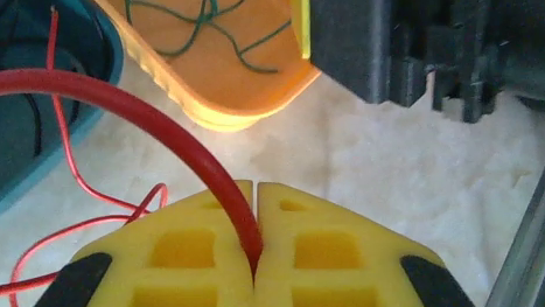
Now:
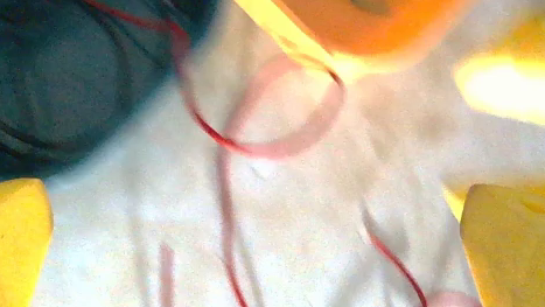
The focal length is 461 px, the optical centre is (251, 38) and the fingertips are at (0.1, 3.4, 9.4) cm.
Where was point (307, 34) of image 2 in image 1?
[192, 96]
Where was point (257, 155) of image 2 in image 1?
[149, 198]
